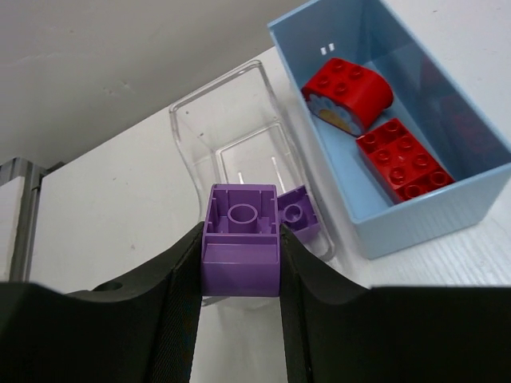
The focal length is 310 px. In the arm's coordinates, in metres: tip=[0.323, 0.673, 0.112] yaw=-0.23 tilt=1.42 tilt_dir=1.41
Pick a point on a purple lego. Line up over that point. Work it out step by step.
Purple lego: at (240, 266)
Where the gripper would land: (242, 230)
Error right in the image ~ 0.007 m
Error up in the image ~ -0.023 m
Image right, in the arm's axes = (cos(yaw), sin(yaw)) = (cos(-0.23), sin(-0.23)) = (0.974, -0.228)
Image up, in the arm's axes = (-sin(yaw), cos(yaw)) = (0.228, 0.974)
Move = error right * image right + error up * image up = 0.007 * (0.974, -0.228) + (-0.023) * (0.228, 0.974) = (0.002, -0.024) m
Goal = tip + move = (0.323, 0.673) + (0.002, -0.024) = (0.325, 0.649) m
Length of the move = sqrt(0.002**2 + (-0.024)**2) = 0.024 m
Already lined up (within 0.02 m)? 0.024 >= 0.02, so no
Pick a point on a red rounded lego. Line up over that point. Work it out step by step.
Red rounded lego: at (346, 95)
Where the gripper would land: (242, 230)
Error right in the image ~ 0.057 m
Error up in the image ~ 0.107 m
Image right, in the arm's axes = (cos(yaw), sin(yaw)) = (cos(-0.23), sin(-0.23)) = (0.974, -0.228)
Image up, in the arm's axes = (-sin(yaw), cos(yaw)) = (0.228, 0.974)
Move = error right * image right + error up * image up = 0.057 * (0.974, -0.228) + 0.107 * (0.228, 0.974) = (0.080, 0.091) m
Goal = tip + move = (0.323, 0.673) + (0.080, 0.091) = (0.403, 0.764) m
Length of the move = sqrt(0.080**2 + 0.091**2) = 0.121 m
Already lined up (within 0.02 m)? 0.121 >= 0.02, so no
